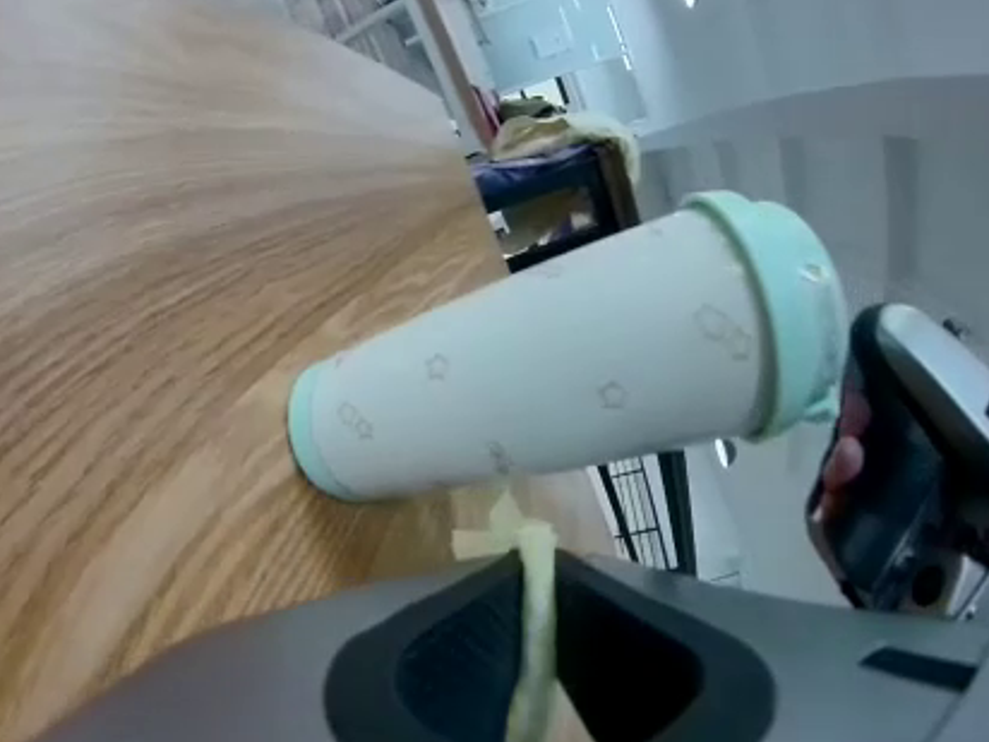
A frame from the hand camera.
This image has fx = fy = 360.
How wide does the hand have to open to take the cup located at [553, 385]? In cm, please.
6.3

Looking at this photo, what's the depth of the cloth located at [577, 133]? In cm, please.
61.4

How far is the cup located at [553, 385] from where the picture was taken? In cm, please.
9.9

